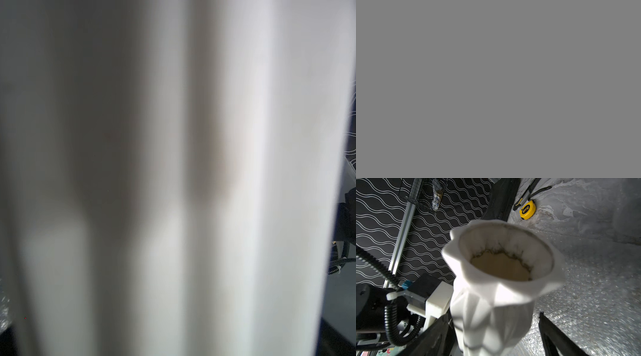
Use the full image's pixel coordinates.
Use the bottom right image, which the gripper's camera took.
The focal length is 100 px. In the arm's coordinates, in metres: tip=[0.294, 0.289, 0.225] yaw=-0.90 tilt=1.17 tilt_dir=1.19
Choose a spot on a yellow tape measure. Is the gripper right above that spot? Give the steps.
Yellow tape measure: pixel (527, 209)
Going straight down, the gripper lands at: (568, 321)
Gap right in the image ≈ -0.025 m
Gap up in the image ≈ 0.340 m
Image right, in the arm's axes = (cos(yaw), sin(yaw)) = (cos(-0.90), sin(-0.90)) = (0.622, -0.783)
Image up, in the arm's axes = (-sin(yaw), cos(yaw)) = (0.783, 0.622)
Move = gap right * image right + gap up * image up = -0.025 * (0.622, -0.783) + 0.340 * (0.783, 0.622) = (0.251, 0.231) m
New position = tip + move = (0.294, 0.289) + (0.251, 0.231) = (0.545, 0.520) m
Distance to move = sqrt(0.251^2 + 0.231^2) = 0.341 m
Lined up (within 0.02 m)? 0.341 >= 0.02, so no
